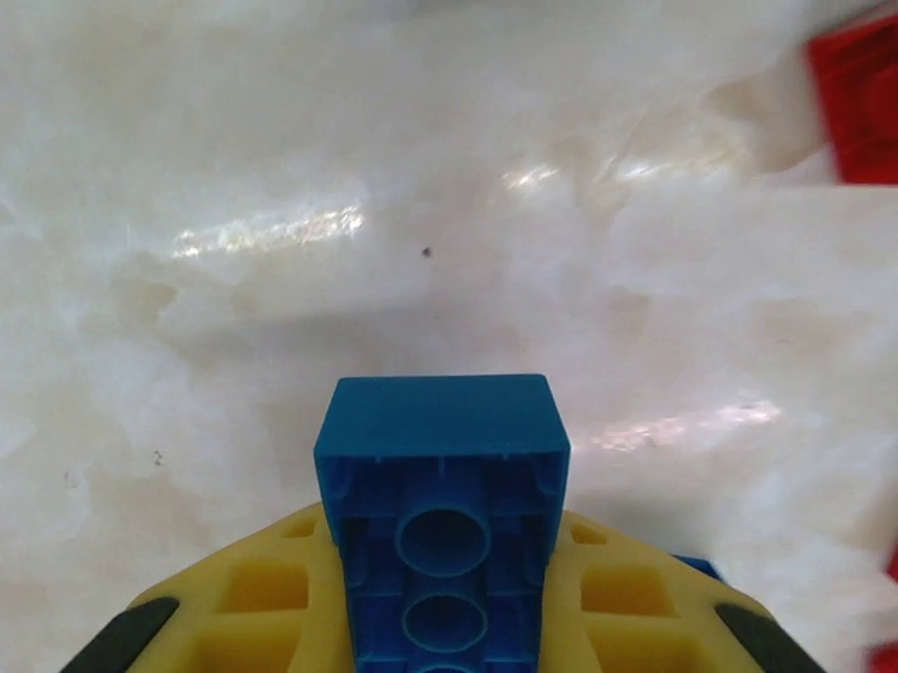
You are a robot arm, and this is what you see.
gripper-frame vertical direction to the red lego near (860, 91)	up
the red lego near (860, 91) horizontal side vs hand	right
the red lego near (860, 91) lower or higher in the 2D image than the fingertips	higher
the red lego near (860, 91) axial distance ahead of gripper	0.047 m
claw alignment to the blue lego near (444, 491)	left: 0.000 m and up: 0.024 m
